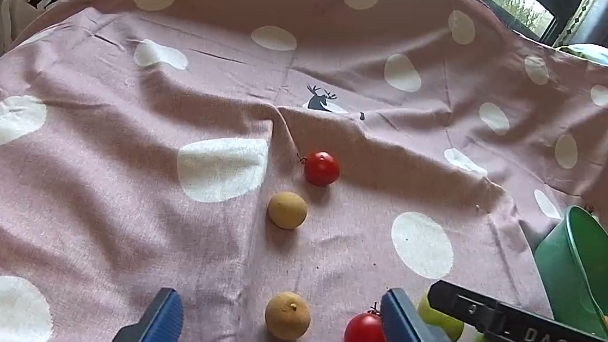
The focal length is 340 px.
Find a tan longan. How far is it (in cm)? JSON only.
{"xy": [287, 316], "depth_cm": 17.3}
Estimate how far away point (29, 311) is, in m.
0.138
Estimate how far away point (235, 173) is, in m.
0.223
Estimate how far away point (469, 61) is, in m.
0.495
